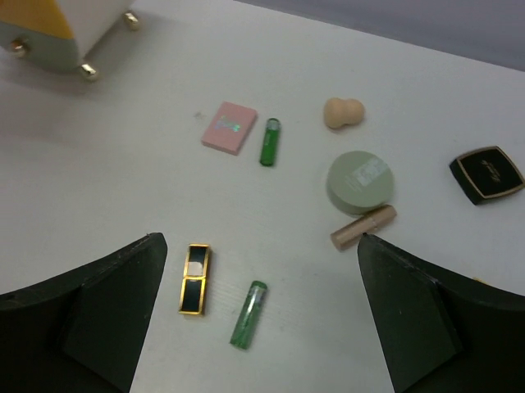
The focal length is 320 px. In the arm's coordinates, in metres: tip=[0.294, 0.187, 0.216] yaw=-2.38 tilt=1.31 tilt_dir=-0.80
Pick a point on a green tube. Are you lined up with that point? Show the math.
Green tube: at (247, 322)
Spot straight below the gripper: (269, 305)
Error right in the picture ≈ -0.022 m
Error up in the picture ≈ -0.019 m
Picture right, in the arm's axes = (cos(yaw), sin(yaw)) = (cos(-2.38), sin(-2.38)) = (-0.724, -0.690)
Picture up, in the arm's axes = (-sin(yaw), cos(yaw)) = (0.690, -0.724)
Move = error right * picture right + error up * picture up = -0.022 * (-0.724, -0.690) + (-0.019) * (0.690, -0.724) = (0.003, 0.029) m
New position = tip + move = (0.294, 0.187) + (0.003, 0.029) = (0.297, 0.216) m
Distance to move = sqrt(0.003^2 + 0.029^2) = 0.029 m
Lined up (within 0.02 m)? 0.029 >= 0.02, so no
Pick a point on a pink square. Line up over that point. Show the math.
Pink square: at (225, 135)
Spot straight below the gripper: (269, 305)
Error right in the picture ≈ -0.057 m
Error up in the picture ≈ 0.217 m
Picture right, in the arm's axes = (cos(yaw), sin(yaw)) = (cos(-2.38), sin(-2.38)) = (-0.724, -0.690)
Picture up, in the arm's axes = (-sin(yaw), cos(yaw)) = (0.690, -0.724)
Move = error right * picture right + error up * picture up = -0.057 * (-0.724, -0.690) + 0.217 * (0.690, -0.724) = (0.191, -0.118) m
New position = tip + move = (0.294, 0.187) + (0.191, -0.118) = (0.485, 0.069) m
Distance to move = sqrt(0.191^2 + (-0.118)^2) = 0.225 m
Already lined up (within 0.02 m)? 0.225 >= 0.02, so no
